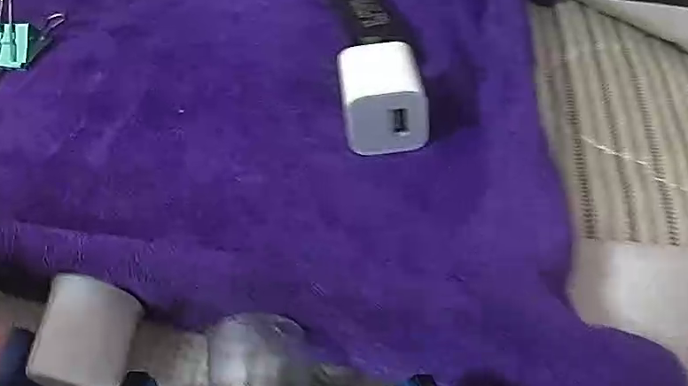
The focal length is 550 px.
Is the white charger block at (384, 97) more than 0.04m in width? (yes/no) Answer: no
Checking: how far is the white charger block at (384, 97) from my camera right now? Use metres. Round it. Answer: about 0.17m
